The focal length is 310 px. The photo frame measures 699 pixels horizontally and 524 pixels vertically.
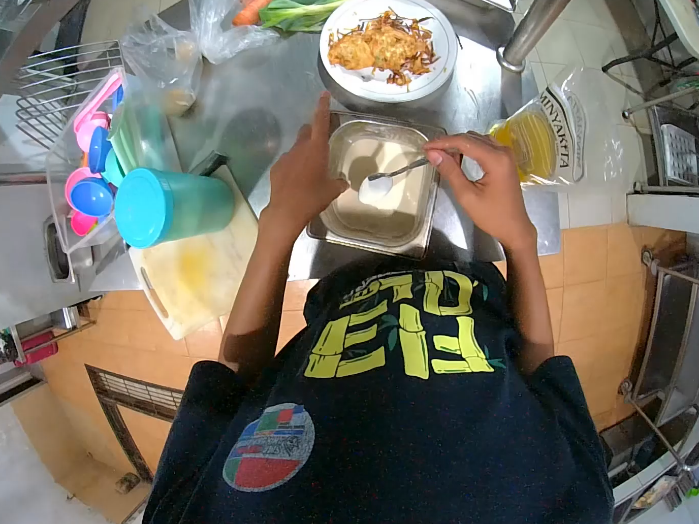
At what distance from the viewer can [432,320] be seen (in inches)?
11.34

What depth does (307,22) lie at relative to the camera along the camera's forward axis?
0.433m

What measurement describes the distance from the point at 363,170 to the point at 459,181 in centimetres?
18.9

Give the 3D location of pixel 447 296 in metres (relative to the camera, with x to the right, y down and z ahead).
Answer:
(0.108, 0.038, 0.328)

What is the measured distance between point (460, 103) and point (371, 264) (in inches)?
12.13

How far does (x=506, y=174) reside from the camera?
0.897 ft

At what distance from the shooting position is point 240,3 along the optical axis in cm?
40.7

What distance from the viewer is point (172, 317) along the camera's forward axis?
593mm

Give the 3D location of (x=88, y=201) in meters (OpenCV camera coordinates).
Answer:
(-0.514, -0.119, 0.448)

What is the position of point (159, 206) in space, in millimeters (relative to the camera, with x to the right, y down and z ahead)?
(-239, -70, 336)

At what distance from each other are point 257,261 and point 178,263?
31.4 cm

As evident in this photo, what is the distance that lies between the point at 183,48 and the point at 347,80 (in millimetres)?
291

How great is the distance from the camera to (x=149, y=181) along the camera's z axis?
1.082 feet

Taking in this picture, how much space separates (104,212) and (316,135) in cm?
49.1

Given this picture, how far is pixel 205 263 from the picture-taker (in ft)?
1.807

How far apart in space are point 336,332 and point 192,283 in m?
0.394

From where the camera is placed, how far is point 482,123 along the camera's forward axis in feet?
1.426

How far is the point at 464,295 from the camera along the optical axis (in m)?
0.339
